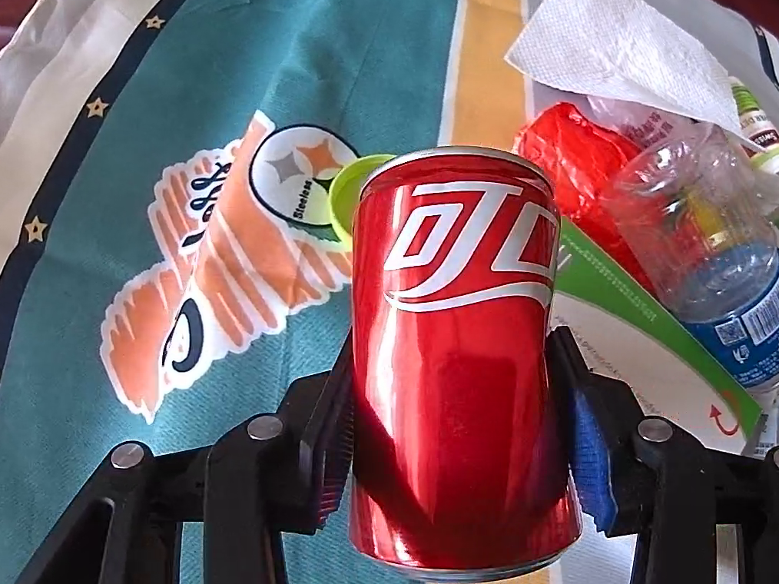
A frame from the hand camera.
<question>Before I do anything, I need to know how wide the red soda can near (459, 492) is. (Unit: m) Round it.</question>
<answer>My estimate is 0.04m.</answer>
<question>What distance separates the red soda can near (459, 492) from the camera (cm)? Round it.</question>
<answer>The depth is 8cm.</answer>
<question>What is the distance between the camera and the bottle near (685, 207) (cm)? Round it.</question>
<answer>Somewhere near 19cm.</answer>
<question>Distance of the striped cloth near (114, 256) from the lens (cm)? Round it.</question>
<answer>22cm.</answer>
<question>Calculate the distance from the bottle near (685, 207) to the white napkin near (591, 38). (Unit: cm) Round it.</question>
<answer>roughly 12cm</answer>
